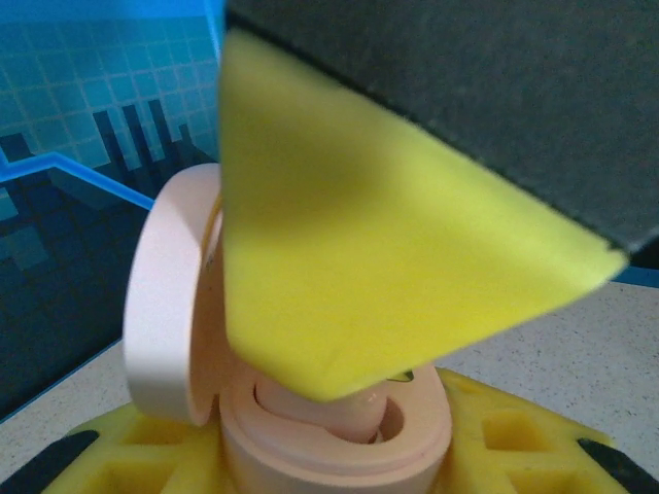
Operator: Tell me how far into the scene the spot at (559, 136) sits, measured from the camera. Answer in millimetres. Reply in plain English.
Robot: Around 28 millimetres.
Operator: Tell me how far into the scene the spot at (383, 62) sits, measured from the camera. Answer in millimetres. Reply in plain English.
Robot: Around 29 millimetres.
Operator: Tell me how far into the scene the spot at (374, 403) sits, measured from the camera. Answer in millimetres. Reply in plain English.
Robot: Around 61 millimetres.
